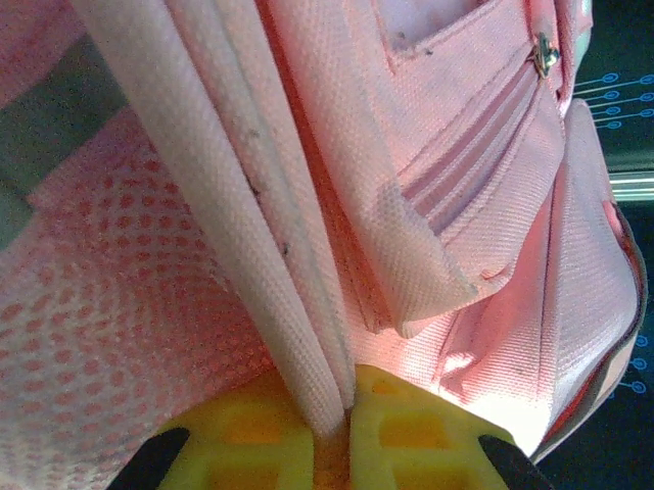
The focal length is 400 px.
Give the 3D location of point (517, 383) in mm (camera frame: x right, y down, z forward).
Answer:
(62, 45, 128)

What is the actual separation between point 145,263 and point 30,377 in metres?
0.025

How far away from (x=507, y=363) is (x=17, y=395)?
127 mm

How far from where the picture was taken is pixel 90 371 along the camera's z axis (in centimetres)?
6.9

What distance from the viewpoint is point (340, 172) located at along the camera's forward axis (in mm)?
77

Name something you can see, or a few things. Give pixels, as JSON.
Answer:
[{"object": "bag", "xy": [480, 133]}]

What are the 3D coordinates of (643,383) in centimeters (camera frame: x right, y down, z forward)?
(50.0, 22.0, 62.2)

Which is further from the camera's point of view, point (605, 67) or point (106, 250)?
point (605, 67)

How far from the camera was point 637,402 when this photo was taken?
61.9 cm

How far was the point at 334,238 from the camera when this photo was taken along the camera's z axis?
84 millimetres

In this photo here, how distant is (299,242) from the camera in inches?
2.49

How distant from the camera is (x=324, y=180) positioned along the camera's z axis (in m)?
0.080

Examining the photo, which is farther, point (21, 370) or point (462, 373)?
point (462, 373)

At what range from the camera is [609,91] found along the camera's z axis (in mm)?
536

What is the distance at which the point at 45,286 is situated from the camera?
6.6cm

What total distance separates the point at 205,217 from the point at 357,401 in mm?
44

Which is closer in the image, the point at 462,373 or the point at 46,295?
the point at 46,295

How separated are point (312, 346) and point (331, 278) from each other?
0.012m
